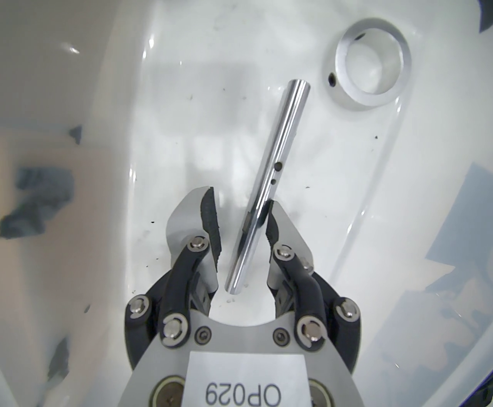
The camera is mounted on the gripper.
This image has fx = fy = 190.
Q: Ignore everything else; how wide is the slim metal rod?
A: 0.015 m
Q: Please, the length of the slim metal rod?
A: 0.154 m
